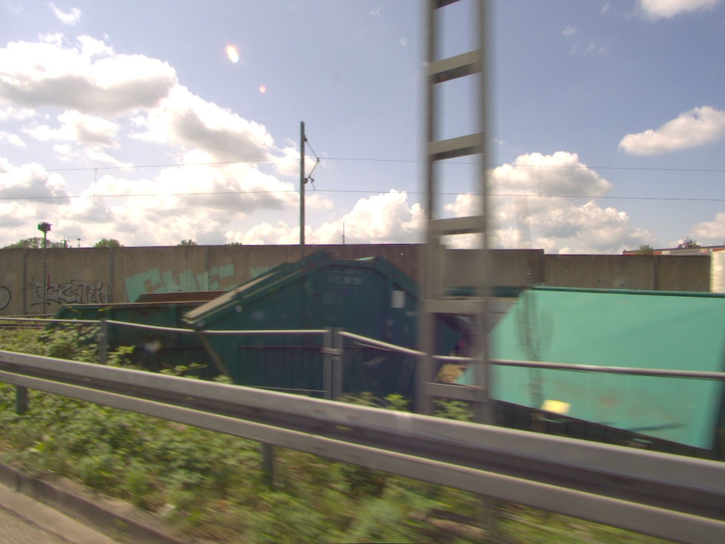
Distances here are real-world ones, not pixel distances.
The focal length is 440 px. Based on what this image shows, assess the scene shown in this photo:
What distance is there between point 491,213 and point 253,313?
133 inches

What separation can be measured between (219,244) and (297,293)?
20.9m

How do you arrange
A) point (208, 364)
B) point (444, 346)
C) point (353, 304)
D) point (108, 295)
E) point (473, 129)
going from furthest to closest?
1. point (108, 295)
2. point (208, 364)
3. point (444, 346)
4. point (353, 304)
5. point (473, 129)

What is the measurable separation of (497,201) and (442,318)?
0.62m

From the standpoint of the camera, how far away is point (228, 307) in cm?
471

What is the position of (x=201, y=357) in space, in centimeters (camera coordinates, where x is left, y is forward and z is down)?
(238, 664, 122)

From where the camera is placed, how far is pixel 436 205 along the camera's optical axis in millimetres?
2326

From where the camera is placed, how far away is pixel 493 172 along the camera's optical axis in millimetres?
2148

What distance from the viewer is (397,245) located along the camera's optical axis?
76.3 ft

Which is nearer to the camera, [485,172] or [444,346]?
[485,172]

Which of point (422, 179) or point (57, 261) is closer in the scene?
point (422, 179)

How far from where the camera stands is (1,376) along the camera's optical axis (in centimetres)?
451

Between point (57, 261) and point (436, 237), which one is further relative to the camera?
point (57, 261)

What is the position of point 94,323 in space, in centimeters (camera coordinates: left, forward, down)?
(344, 584, 64)

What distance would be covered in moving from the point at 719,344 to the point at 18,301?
111 ft

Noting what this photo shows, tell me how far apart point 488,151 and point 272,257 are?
22.8 m

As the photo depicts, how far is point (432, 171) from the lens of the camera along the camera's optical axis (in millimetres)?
2326

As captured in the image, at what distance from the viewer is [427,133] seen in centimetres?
229

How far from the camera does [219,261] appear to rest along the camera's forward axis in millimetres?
24639

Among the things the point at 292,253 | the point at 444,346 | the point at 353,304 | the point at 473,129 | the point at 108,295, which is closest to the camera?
the point at 473,129

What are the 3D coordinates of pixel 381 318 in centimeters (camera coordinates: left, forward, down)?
(-24, 545, 55)

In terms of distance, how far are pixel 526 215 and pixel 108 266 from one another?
91.9 ft

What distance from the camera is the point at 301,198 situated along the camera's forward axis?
1624 cm
